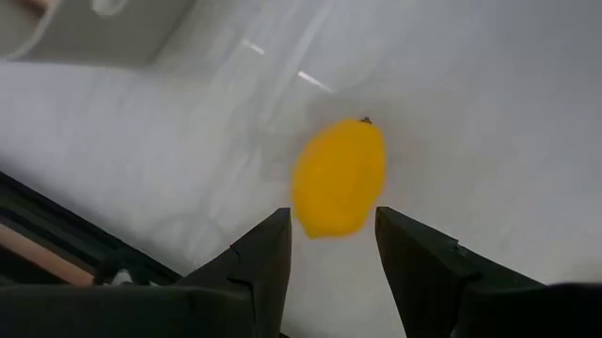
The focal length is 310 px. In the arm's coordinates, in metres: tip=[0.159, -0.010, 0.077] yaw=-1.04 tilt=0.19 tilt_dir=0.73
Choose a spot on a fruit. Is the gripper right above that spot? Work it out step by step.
Fruit: at (340, 178)
Spot straight below the gripper: (326, 192)
Offset right in the picture: about 0.007 m
Offset up in the picture: about 0.008 m
Picture right, in the arm's axes = (cos(yaw), sin(yaw)) = (cos(-1.04), sin(-1.04)) = (0.506, -0.862)
Picture up, in the arm's axes = (-sin(yaw), cos(yaw)) = (0.862, 0.506)
Move = offset right * picture right + offset up * picture up = 0.007 * (0.506, -0.862) + 0.008 * (0.862, 0.506) = (0.010, -0.002) m
Target = tip + move = (0.159, -0.010) + (0.010, -0.002) = (0.169, -0.012) m
Distance to move = sqrt(0.010^2 + (-0.002)^2) = 0.010 m
Lined up (within 0.02 m)? 0.010 < 0.02, so yes
